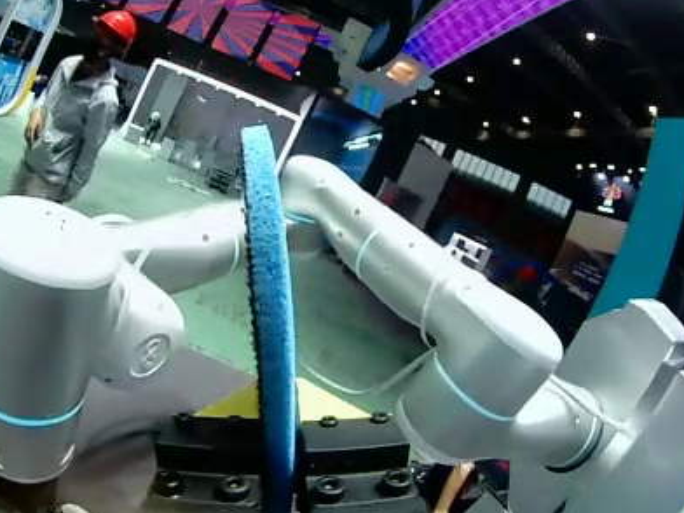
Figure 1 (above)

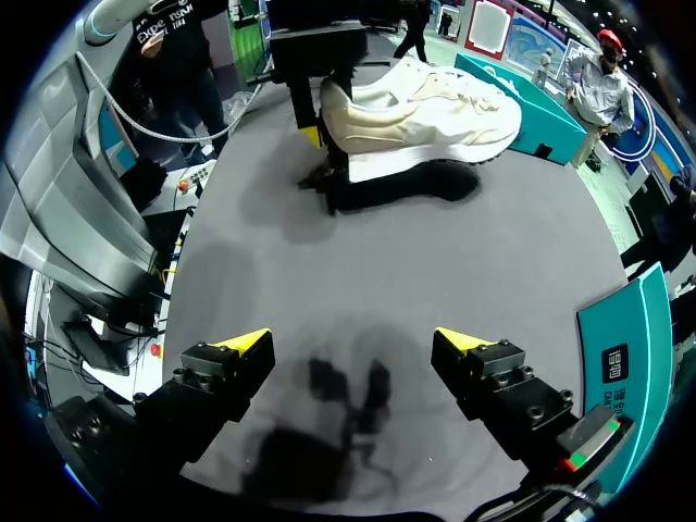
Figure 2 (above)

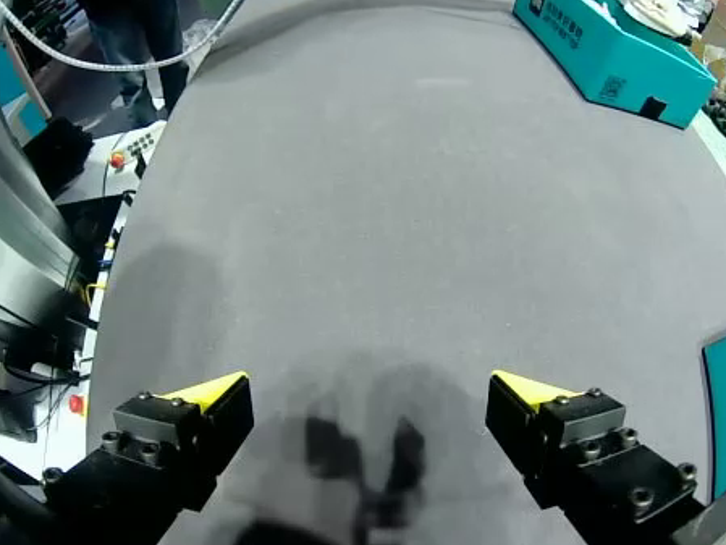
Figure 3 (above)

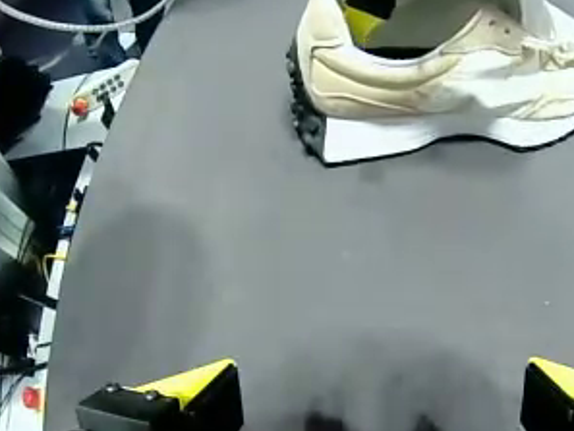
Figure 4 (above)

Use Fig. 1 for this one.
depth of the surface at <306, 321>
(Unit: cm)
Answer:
353
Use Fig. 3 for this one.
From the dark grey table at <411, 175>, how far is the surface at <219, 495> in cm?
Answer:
32
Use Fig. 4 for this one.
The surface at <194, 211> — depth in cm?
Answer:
30
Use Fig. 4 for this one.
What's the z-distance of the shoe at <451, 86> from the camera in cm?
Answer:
24
